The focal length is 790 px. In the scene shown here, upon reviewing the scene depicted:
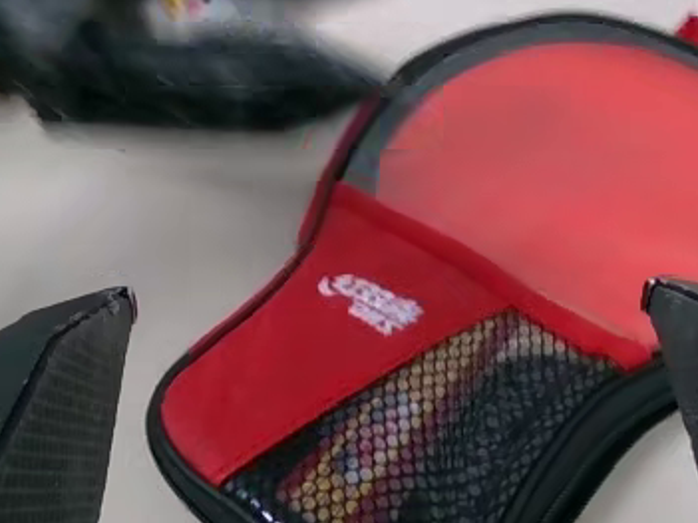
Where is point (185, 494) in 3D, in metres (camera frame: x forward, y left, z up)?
(0.218, 0.046, -0.065)

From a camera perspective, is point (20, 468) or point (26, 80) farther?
point (26, 80)

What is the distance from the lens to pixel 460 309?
0.805ft

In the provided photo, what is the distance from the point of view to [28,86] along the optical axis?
0.655 ft

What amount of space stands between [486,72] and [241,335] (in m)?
0.15

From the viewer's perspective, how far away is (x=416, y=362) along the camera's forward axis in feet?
0.77

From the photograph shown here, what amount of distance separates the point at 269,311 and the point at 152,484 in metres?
0.08

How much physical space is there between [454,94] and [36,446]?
0.26 meters

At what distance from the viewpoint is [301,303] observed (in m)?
0.25

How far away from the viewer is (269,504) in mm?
213

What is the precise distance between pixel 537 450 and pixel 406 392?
0.130ft

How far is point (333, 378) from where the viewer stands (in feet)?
0.76

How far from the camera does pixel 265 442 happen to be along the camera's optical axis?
8.75 inches

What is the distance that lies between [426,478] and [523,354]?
48mm

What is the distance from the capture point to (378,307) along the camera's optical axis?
0.25m

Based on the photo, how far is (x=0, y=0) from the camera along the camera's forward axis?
0.20 meters

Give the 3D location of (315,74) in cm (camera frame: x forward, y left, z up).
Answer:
(19.3, 0.9, 4.6)

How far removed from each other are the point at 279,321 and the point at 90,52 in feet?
0.32

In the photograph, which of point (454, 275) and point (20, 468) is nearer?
point (20, 468)

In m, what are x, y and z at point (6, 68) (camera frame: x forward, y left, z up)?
(0.198, 0.089, 0.050)
